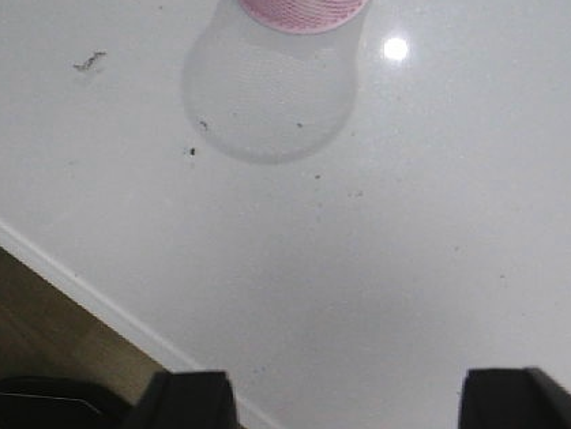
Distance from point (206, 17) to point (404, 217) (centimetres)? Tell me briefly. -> Around 15.4 centimetres.
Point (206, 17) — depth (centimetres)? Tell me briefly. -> Depth: 37.5 centimetres.
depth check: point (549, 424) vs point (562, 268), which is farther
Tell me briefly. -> That would be point (562, 268).
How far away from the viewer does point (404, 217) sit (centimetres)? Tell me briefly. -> 33.5 centimetres or so.
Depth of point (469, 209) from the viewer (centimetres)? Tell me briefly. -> About 33.5 centimetres from the camera.
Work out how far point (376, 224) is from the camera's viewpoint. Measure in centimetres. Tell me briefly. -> Maybe 33.4 centimetres.
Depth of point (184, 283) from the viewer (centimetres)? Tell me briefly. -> Looks like 32.6 centimetres.
